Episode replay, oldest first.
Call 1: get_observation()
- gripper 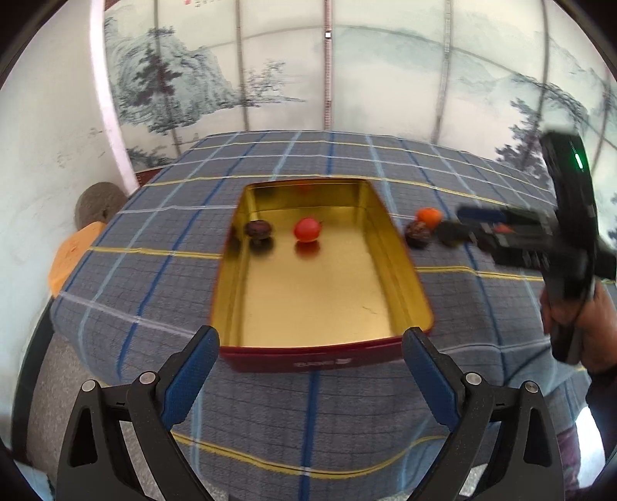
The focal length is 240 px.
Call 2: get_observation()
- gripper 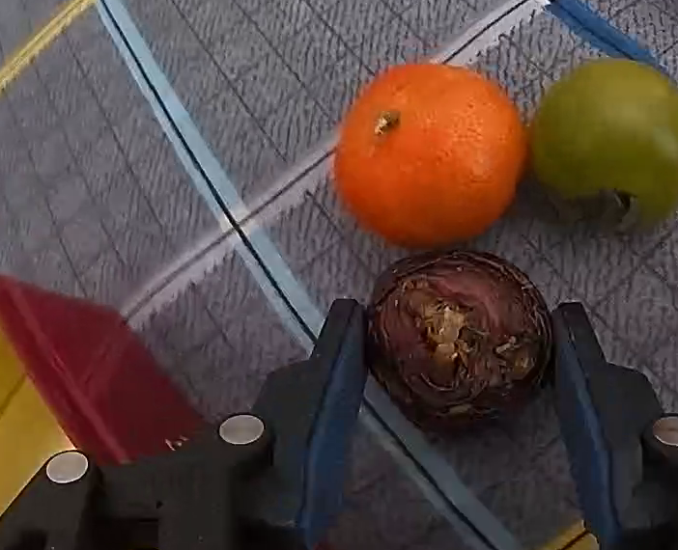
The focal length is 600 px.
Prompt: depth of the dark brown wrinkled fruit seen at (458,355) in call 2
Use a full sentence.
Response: The z-distance from the camera to the dark brown wrinkled fruit seen at (458,355) in call 2 is 10.6 centimeters.

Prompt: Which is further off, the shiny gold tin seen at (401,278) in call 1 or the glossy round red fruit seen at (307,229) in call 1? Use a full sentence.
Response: From the camera's viewpoint, the farther of the shiny gold tin seen at (401,278) in call 1 and the glossy round red fruit seen at (307,229) in call 1 is the glossy round red fruit.

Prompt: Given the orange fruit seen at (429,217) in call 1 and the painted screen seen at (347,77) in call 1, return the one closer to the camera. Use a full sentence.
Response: The orange fruit seen at (429,217) in call 1 and the painted screen seen at (347,77) in call 1 differ in depth, and the closer of them is the orange fruit.

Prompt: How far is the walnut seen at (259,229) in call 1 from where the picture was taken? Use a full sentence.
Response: Measured from the camera, the walnut seen at (259,229) in call 1 is 27.5 centimeters away.

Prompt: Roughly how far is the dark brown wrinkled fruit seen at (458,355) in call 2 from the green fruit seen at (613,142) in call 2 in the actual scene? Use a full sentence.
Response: The real-world distance between the dark brown wrinkled fruit seen at (458,355) in call 2 and the green fruit seen at (613,142) in call 2 is approximately 4.9 centimeters.

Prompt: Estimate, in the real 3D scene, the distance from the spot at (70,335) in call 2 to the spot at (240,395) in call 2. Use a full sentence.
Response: distance from the spot at (70,335) in call 2 to the spot at (240,395) in call 2 is roughly 4.3 centimeters

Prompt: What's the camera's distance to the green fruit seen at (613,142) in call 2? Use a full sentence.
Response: From where the picture was taken, the green fruit seen at (613,142) in call 2 is about 9.9 centimeters away.

